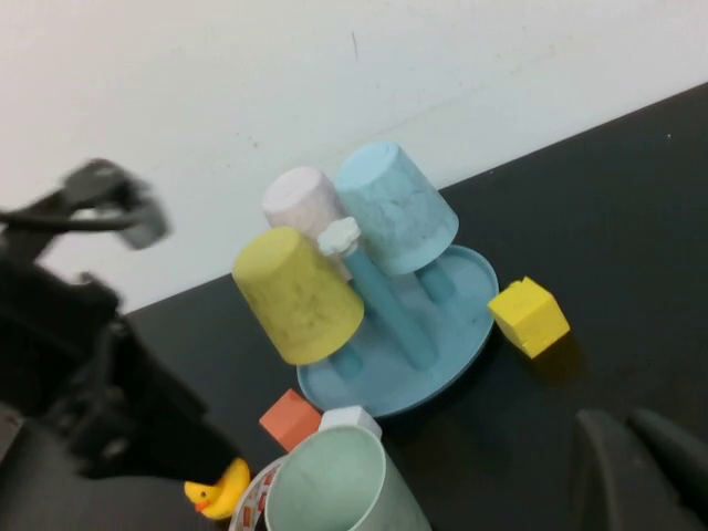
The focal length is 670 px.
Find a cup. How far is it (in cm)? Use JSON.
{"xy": [308, 310], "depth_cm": 39.1}
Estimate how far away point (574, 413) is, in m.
0.357
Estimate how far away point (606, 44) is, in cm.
48.4
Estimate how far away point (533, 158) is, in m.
0.534
